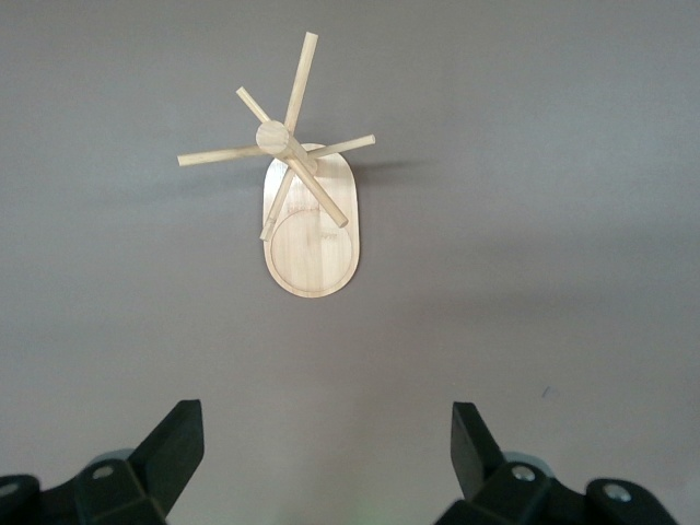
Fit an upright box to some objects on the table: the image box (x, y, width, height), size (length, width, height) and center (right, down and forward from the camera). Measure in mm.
wooden mug rack: [177, 33, 198, 265]; [263, 143, 296]; [-55, -61, 469] mm

